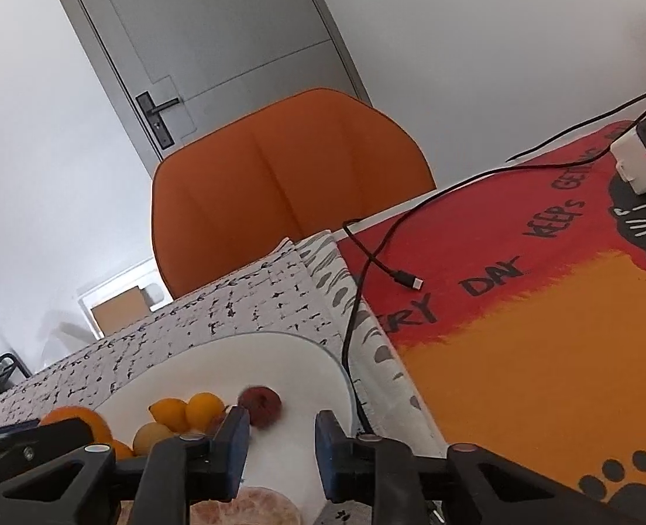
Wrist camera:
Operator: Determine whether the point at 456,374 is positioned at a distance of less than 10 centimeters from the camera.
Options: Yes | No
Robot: No
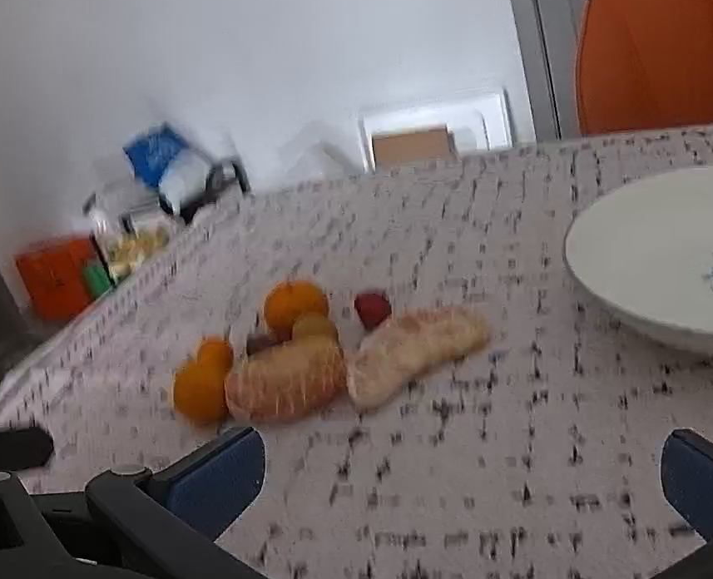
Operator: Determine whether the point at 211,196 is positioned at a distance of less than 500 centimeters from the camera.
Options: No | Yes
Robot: Yes
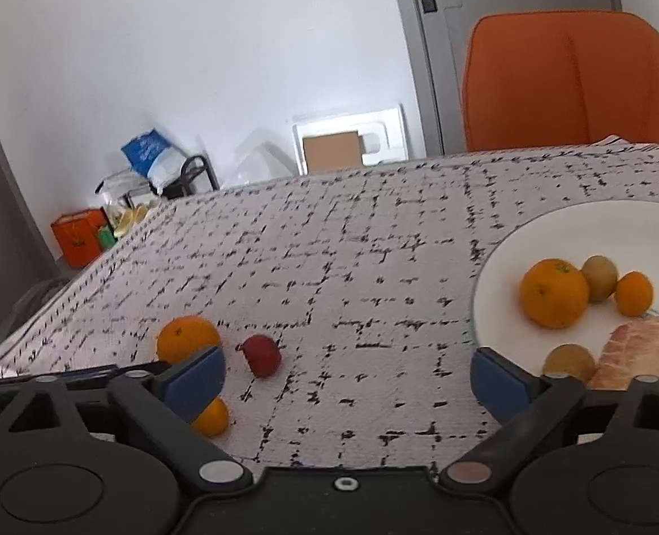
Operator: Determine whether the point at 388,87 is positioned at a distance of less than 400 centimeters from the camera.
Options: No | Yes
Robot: Yes
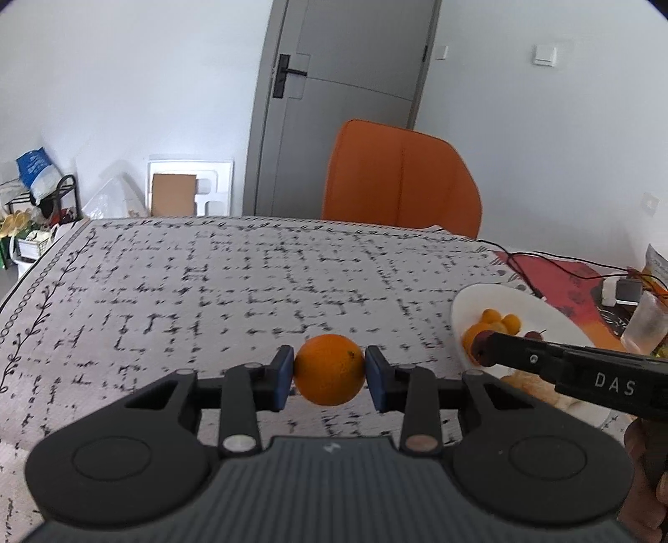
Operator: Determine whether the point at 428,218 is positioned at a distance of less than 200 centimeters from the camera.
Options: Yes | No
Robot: Yes
